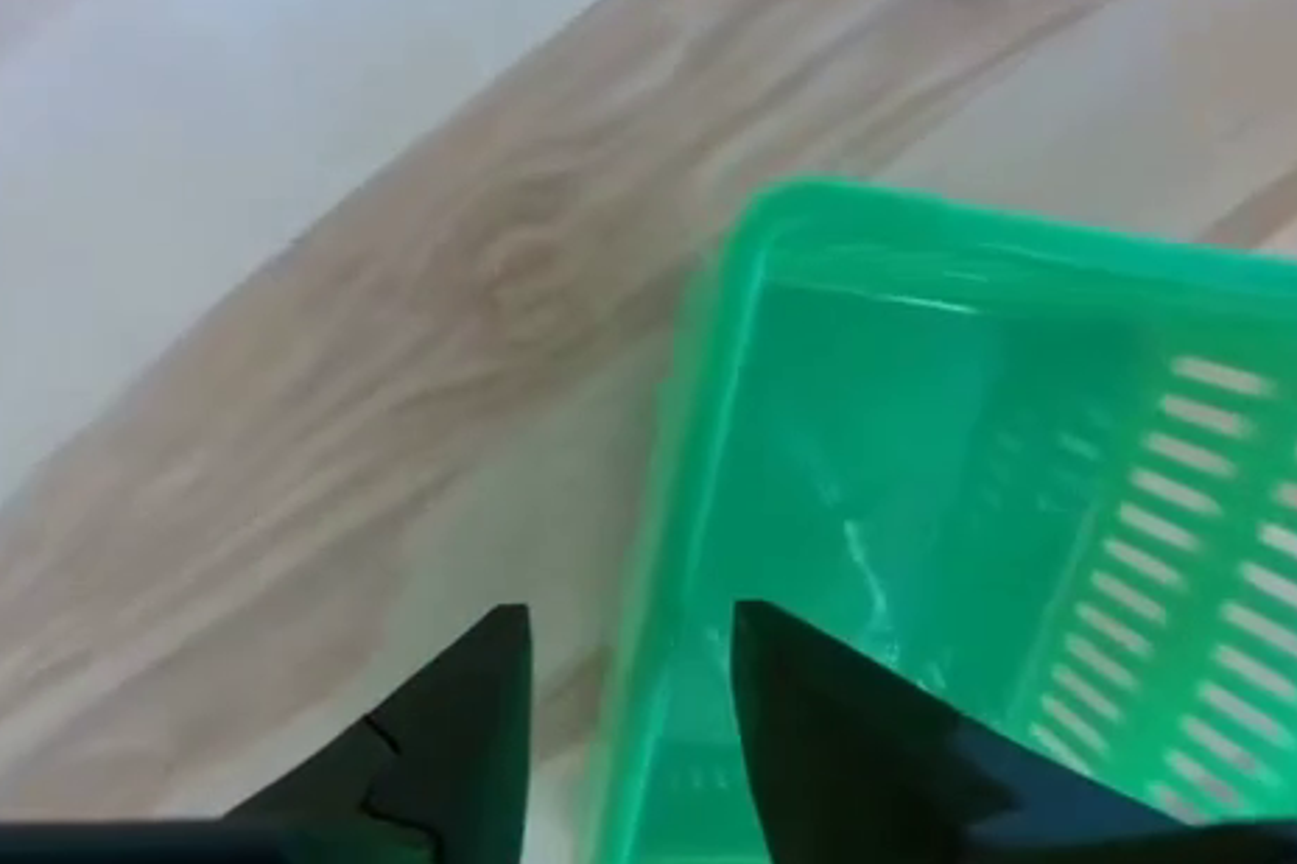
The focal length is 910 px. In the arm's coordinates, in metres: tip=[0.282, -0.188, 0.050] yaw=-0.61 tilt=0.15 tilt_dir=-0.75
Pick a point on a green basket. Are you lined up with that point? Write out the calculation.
Green basket: at (1046, 445)
Spot straight below the gripper: (556, 480)
Offset right in the image ≈ 0.091 m
Offset up in the image ≈ 0.004 m
Image right, in the arm's axes = (cos(yaw), sin(yaw)) = (cos(-0.61), sin(-0.61)) = (0.820, -0.573)
Image up, in the arm's axes = (-sin(yaw), cos(yaw)) = (0.573, 0.820)
Move = offset right × image right + offset up × image up = 0.091 × (0.820, -0.573) + 0.004 × (0.573, 0.820) = (0.077, -0.049) m
Target = tip + move = (0.282, -0.188) + (0.077, -0.049) = (0.359, -0.237) m
Distance to move = √(0.077² + (-0.049)²) = 0.091 m
Lined up (within 0.02 m)? 0.091 ≥ 0.02, so no
